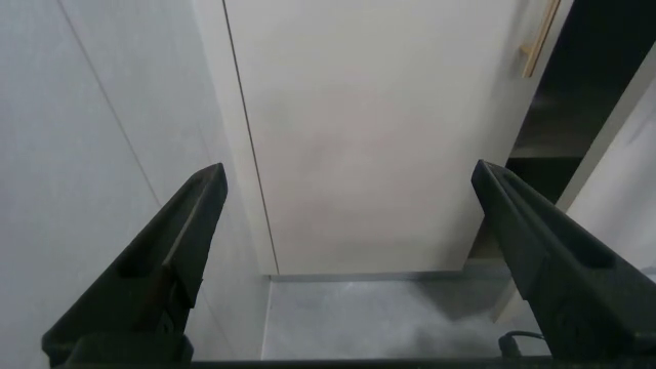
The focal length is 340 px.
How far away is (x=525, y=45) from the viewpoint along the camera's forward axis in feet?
1.338

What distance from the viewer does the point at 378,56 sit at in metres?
0.415

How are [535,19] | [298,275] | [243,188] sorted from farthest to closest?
1. [298,275]
2. [243,188]
3. [535,19]

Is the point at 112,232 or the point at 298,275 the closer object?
the point at 112,232

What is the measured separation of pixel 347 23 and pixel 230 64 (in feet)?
0.509

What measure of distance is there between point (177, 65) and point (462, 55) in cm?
33.1

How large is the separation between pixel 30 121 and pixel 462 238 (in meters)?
0.668

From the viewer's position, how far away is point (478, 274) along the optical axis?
2.629 feet

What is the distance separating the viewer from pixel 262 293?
28.34 inches

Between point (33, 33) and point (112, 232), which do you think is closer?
point (33, 33)

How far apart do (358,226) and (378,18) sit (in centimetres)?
36.0

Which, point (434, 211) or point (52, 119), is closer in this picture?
point (52, 119)

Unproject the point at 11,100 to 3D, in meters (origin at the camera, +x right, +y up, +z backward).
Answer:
(-0.146, 0.041, -0.152)

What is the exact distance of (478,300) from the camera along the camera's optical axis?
2.596 ft

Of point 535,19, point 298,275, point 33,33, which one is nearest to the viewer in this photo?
point 33,33

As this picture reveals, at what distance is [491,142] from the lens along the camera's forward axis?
1.662ft

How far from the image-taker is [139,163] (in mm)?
253

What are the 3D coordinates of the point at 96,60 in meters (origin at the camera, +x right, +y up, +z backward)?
(-0.145, 0.080, -0.205)

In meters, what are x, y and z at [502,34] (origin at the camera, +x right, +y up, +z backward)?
(0.209, 0.185, -0.395)

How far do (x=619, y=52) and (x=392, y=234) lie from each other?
16.89 inches

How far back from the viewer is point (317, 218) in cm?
60.9

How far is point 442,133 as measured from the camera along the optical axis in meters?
0.493

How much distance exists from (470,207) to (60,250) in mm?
583
